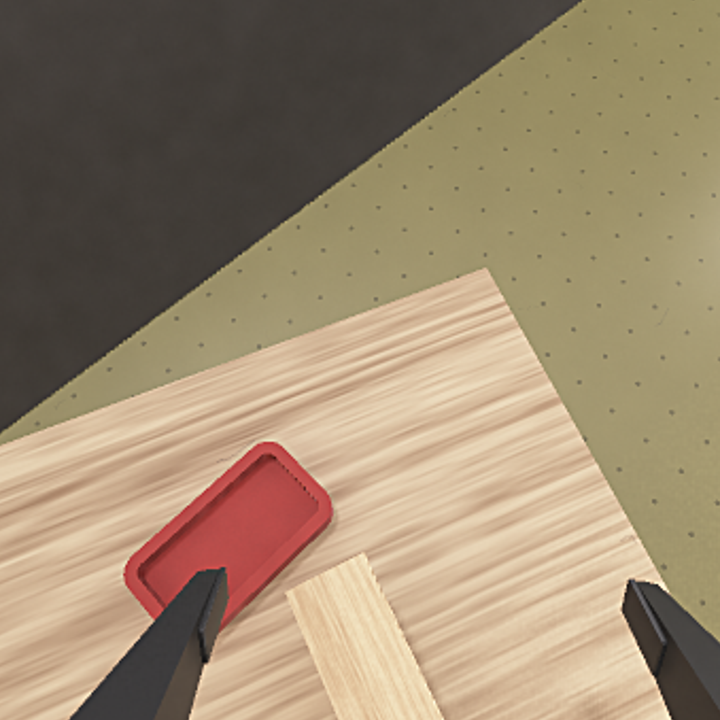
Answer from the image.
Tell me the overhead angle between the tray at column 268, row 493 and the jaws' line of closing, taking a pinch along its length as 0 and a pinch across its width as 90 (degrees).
around 46°

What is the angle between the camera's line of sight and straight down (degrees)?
around 24°

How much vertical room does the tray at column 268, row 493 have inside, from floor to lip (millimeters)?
around 8 millimetres

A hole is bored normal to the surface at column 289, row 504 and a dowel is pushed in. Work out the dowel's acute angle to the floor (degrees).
around 90°

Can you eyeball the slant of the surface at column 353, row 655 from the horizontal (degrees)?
around 0°

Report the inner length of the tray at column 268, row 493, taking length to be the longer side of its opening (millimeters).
around 66 millimetres

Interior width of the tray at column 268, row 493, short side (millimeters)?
around 32 millimetres

